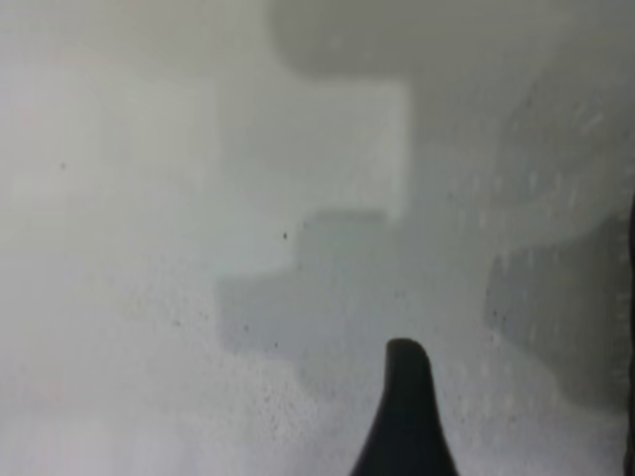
From the lens, the point at <463, 423> is about 18.0 centimetres away.
The point at <367, 265> has a depth from the camera of 17.0 centimetres.
Along the camera's viewing axis, the point at <602, 318> is 16.9 centimetres out.
Between the point at <579, 174> and the point at <102, 436>, the lens is nearest to the point at <579, 174>.
